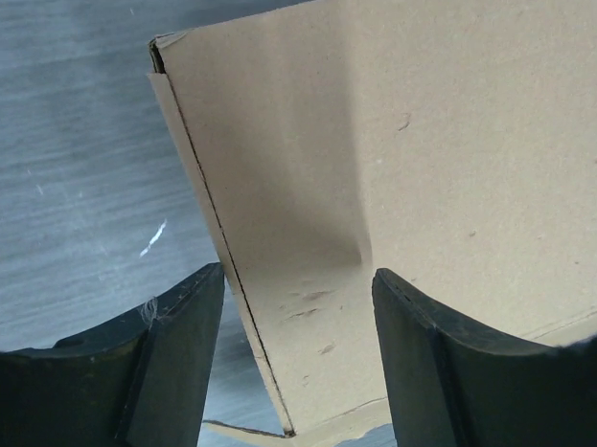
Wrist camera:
<question>What's the distance to the point at (62,124) from the camera position? [millimeters] Return JSON.</question>
<answer>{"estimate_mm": 169}</answer>
<question>is the point at (478,434) further away than 34 mm from cam
Return JSON.</question>
<answer>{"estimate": true}</answer>
<question>what is distance of the point at (63,272) to the camera
[millimeters] Return JSON.</question>
<answer>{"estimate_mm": 194}</answer>
